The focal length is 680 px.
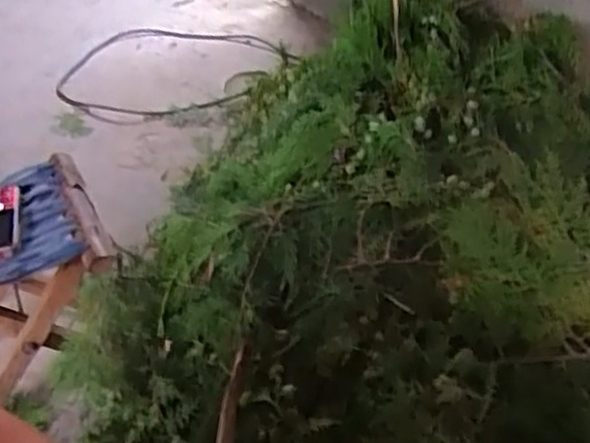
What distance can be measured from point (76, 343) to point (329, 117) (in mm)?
410

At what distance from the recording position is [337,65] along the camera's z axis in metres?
0.970

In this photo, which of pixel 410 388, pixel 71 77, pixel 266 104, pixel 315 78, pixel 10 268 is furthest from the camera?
pixel 71 77

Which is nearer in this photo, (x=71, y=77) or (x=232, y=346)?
(x=232, y=346)

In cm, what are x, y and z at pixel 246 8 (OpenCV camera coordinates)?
(-12.3, -54.7, 174.2)

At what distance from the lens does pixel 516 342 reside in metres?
0.561

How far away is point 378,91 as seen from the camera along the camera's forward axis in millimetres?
924

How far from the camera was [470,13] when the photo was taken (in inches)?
42.66

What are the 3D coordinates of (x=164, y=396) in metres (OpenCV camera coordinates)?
(-0.150, 0.202, 0.801)

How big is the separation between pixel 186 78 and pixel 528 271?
1.061 metres

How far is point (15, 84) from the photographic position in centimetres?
150.0

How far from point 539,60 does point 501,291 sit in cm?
48.0

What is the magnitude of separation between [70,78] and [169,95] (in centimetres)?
22.8

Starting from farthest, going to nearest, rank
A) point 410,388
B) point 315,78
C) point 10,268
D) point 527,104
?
point 315,78
point 527,104
point 10,268
point 410,388

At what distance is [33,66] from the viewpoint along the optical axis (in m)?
1.519

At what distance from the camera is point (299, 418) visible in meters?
0.657

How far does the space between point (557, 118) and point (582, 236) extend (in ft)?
1.415

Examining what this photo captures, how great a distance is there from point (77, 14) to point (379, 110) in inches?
36.89

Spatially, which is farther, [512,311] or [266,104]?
[266,104]

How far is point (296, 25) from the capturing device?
1.790 metres

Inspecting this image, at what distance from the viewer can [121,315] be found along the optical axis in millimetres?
786

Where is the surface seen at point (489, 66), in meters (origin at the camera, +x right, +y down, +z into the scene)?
(0.297, -0.237, 1.015)
